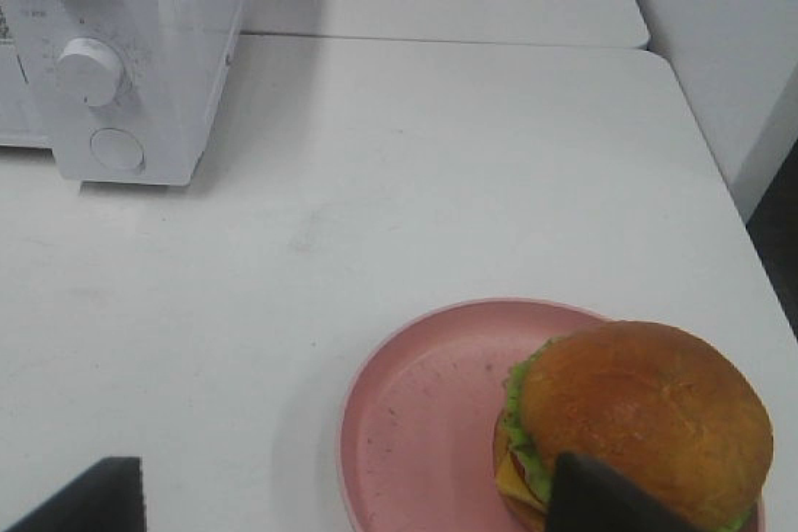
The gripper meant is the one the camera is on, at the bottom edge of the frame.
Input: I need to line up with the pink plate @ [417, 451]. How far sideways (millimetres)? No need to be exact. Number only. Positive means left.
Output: -45
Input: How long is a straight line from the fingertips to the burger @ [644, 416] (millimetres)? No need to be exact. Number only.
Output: 215
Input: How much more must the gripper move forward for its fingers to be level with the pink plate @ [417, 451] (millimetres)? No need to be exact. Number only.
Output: 242
